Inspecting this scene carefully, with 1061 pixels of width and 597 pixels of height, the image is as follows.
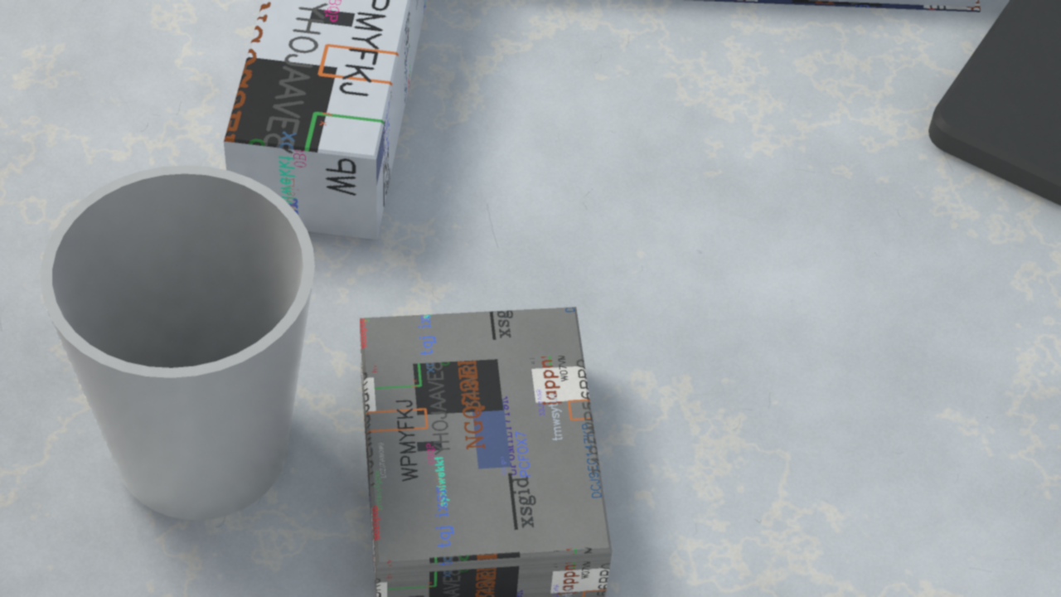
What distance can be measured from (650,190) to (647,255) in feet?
0.089

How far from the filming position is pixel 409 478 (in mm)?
574

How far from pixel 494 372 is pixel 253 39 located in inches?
5.53

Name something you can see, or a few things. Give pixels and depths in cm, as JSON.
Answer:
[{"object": "box", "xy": [482, 456], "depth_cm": 57.9}]

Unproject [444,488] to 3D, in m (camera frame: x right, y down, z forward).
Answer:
(-0.023, 0.051, 0.572)

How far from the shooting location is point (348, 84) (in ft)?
2.124

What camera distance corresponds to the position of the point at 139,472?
22.70 inches

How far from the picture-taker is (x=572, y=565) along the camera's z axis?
56.7cm

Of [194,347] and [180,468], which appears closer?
[180,468]

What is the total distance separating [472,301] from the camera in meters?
0.648

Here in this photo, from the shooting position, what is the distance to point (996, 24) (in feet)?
2.354

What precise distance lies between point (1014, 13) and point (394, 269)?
0.768 feet

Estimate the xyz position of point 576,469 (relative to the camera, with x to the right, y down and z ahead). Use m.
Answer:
(0.013, 0.047, 0.578)

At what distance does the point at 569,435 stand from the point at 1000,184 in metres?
0.191

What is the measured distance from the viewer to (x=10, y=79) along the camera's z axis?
0.695 metres

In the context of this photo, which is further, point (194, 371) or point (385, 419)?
point (385, 419)

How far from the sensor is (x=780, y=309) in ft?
2.139
